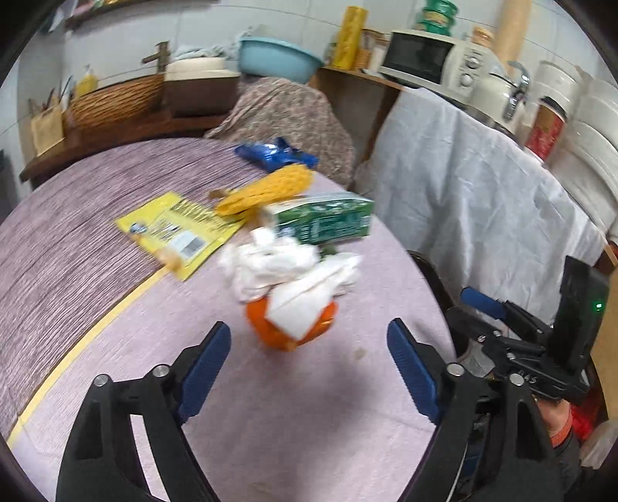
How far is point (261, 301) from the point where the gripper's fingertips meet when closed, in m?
0.051

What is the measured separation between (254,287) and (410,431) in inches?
6.69

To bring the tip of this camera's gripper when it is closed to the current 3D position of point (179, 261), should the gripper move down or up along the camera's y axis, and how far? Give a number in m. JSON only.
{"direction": "up", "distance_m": 0.032}

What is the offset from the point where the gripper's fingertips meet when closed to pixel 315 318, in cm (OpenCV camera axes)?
(0.4, 0.4, 2.0)

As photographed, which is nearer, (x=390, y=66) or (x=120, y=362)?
(x=120, y=362)

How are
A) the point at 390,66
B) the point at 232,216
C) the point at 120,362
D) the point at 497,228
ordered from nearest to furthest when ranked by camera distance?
the point at 120,362
the point at 232,216
the point at 497,228
the point at 390,66

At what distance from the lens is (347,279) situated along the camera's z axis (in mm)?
175

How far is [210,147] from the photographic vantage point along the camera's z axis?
385 mm

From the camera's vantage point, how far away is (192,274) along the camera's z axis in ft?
0.659

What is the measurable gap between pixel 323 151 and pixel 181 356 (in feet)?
2.900

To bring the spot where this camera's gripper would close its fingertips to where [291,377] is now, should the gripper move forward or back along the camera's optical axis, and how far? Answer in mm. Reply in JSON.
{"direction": "forward", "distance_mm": 31}

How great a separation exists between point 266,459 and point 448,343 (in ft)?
0.673

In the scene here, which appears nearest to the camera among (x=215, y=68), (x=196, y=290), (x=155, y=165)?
(x=196, y=290)

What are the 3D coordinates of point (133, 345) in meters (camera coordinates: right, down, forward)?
(-0.141, 0.069, 0.141)

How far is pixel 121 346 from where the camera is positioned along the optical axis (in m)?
0.136

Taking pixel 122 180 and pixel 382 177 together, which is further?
pixel 382 177

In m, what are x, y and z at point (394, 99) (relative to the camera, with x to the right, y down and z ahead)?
(0.343, -0.651, 0.767)

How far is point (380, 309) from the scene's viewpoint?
0.731 feet

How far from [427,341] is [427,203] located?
504 millimetres

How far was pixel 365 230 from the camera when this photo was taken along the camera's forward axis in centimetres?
26.6

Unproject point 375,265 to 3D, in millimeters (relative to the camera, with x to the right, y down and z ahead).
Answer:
(74, 8, 264)

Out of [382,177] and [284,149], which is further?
[382,177]

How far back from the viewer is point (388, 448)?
0.130m

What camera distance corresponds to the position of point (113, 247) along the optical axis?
0.635ft

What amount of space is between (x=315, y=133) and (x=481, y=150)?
55.3cm

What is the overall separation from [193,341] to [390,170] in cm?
68.1

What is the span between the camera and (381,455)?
126mm
